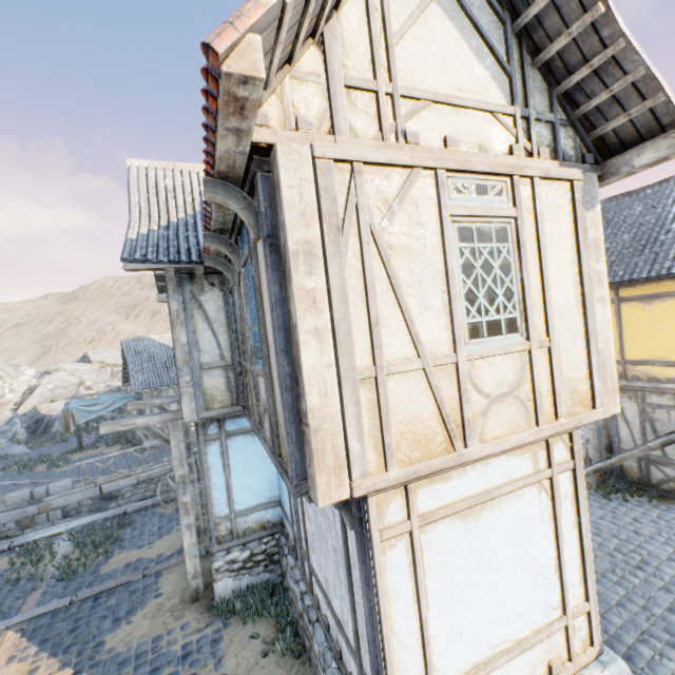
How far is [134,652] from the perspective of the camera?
6191 mm

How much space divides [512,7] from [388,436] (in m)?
4.85

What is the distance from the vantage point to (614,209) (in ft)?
36.9

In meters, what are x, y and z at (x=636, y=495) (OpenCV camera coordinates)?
(8.14, 4.29, 9.19)

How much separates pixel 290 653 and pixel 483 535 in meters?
4.61

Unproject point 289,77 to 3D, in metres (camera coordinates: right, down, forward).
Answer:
(-0.41, -2.23, 2.89)

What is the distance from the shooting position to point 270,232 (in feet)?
9.66

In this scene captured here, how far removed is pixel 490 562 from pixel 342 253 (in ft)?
12.0

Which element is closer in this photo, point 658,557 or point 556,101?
point 556,101

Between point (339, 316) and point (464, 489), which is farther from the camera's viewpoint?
point (464, 489)

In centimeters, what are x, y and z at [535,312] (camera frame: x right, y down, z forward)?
(220, -28, 376)

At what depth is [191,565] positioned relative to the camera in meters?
7.21

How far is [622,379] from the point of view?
9602mm

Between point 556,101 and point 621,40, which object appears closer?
point 621,40

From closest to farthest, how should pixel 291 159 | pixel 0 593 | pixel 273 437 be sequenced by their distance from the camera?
pixel 291 159
pixel 273 437
pixel 0 593

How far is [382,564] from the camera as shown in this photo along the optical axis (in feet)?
10.5

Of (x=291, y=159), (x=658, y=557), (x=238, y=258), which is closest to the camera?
(x=291, y=159)

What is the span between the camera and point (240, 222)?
4090mm

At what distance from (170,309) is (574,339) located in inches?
259

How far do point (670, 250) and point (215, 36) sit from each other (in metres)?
11.2

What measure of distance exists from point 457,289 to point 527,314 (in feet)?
3.22

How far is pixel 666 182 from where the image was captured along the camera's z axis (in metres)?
10.4

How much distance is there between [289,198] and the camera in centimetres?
276
